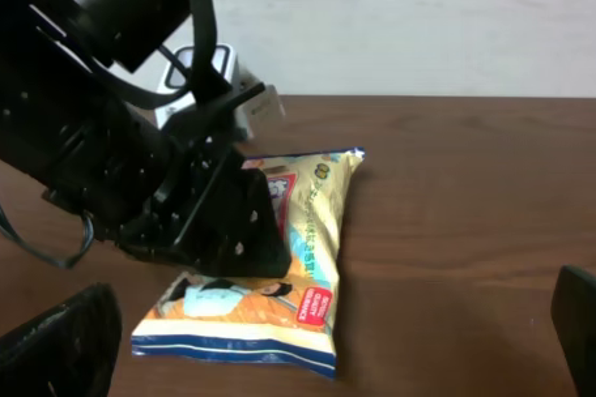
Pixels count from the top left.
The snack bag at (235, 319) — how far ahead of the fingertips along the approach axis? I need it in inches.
4.4 inches

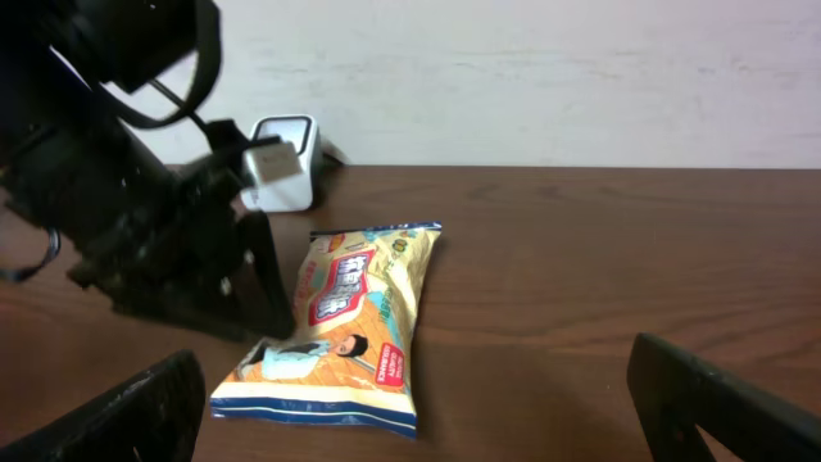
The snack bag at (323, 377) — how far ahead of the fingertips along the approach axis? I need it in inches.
4.7 inches

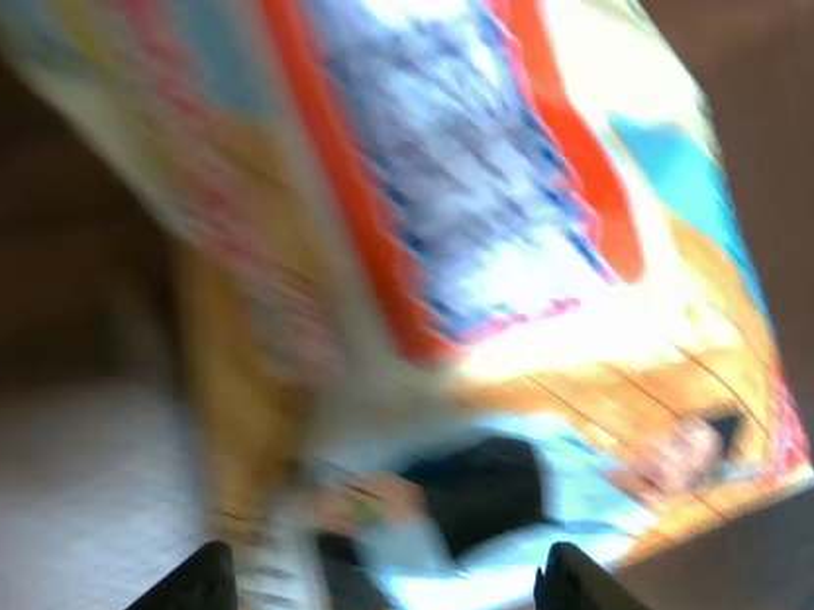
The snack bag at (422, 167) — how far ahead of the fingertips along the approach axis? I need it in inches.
0.8 inches

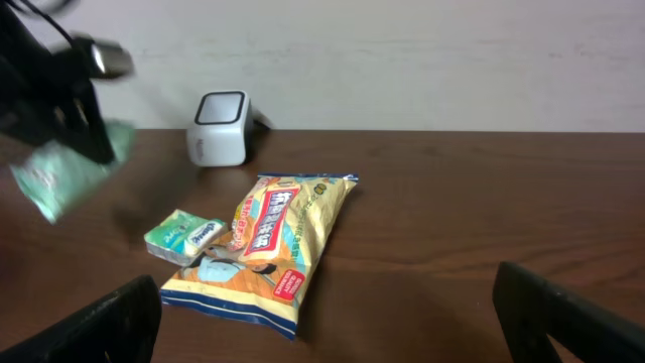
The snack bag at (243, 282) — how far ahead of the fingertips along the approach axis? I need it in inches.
4.9 inches

